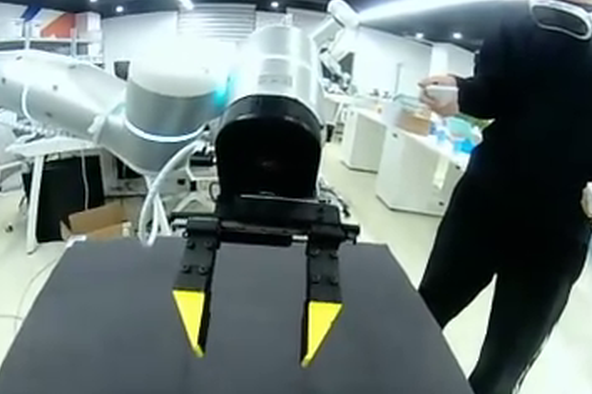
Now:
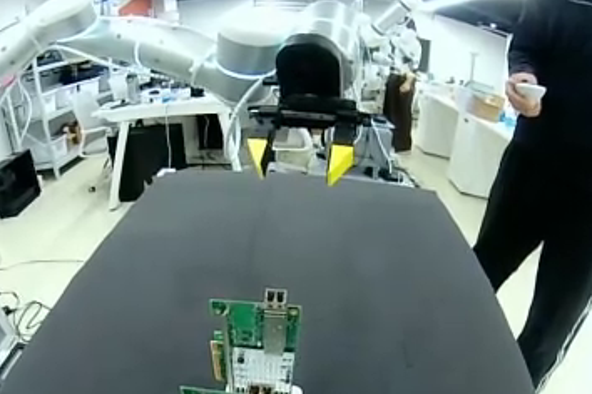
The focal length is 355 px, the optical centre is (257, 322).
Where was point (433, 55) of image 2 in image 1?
[357, 67]
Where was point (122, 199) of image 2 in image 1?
[40, 240]
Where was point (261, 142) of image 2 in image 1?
[193, 288]
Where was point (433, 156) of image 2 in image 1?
[360, 171]
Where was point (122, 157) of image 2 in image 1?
[38, 195]
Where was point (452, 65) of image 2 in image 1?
[376, 77]
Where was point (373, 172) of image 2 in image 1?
hidden
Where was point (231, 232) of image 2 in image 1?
[156, 338]
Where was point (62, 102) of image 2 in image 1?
out of view
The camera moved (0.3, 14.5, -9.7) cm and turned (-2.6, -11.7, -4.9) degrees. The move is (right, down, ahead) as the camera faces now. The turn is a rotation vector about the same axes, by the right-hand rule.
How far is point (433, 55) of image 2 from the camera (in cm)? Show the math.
Match in image 1: (357, 67)
Lens distortion: too large to triangulate
Estimated depth ~ 377.1 cm
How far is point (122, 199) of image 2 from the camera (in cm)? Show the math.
Match in image 1: (40, 240)
Lens distortion: too large to triangulate
Estimated depth ~ 249.3 cm
